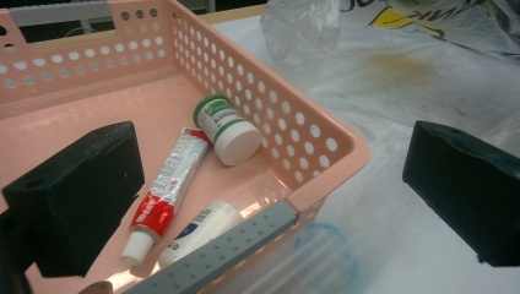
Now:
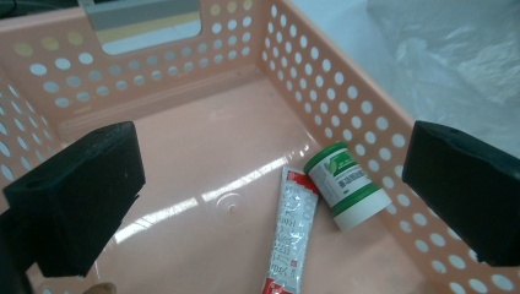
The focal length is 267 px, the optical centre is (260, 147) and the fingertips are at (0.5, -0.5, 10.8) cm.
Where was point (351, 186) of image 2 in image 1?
[222, 121]
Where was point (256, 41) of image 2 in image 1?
[169, 44]
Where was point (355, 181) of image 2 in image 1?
[226, 117]
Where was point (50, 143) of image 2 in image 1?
out of view
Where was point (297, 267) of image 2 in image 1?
[176, 184]
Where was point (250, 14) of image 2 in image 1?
[158, 20]
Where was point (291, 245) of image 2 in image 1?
[174, 171]
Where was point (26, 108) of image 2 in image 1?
out of view
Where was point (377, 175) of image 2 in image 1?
[250, 116]
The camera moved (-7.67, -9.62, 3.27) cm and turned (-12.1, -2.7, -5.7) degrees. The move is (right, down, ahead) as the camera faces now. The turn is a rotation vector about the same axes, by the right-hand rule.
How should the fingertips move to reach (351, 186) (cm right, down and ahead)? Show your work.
In image 1: (222, 121)
Lens distortion: small
With the camera's turn undone = (222, 121) rotated by (12.1, 2.7, 5.7) degrees = (239, 59)
Parallax in y = 59 - 186 = -127 px
Pixels from centre = 59 - 147 = -88 px
Depth = (focal length * move down - pixels from centre * move ahead) / parallax = (267 * (-9.62) - (-88) * 3.27) / (-127) = (-2568.54 - (-287.76)) / (-127) = -2280.78 / (-127) = 18.0 cm
Right of the camera = (x - centre x) * depth / focal length = (351 - 260) * 18.0 / 267 = 6.1 cm
Down from the camera = (y - centre y) * depth / focal length = (186 - 147) * 18.0 / 267 = 2.6 cm
From the fingertips = (right, down, depth) - fingertips = (6.1, 2.6, 18.0) - (0.5, -0.5, 10.8) = (5.6, 3.1, 7.2) cm
Between the fingers? no
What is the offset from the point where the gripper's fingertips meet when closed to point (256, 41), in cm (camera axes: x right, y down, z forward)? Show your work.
In image 1: (169, 44)
Lens distortion: small
With the camera's turn undone = (169, 44) rotated by (12.1, 2.7, 5.7) degrees = (188, -35)
Parallax in y = -35 - 41 = -76 px
Pixels from centre = -35 - 147 = -182 px
Depth = (focal length * move down - pixels from centre * move ahead) / parallax = (267 * (-9.62) - (-182) * 3.27) / (-76) = (-2568.54 - (-595.14)) / (-76) = -1973.4 / (-76) = 26.0 cm
Right of the camera ≈ -0.3 cm
Down from the camera ≈ -10.5 cm
From the fingertips = (right, down, depth) - fingertips = (-0.3, -10.5, 26.0) - (0.5, -0.5, 10.8) = (-0.8, -10.0, 15.2) cm
Between the fingers? no
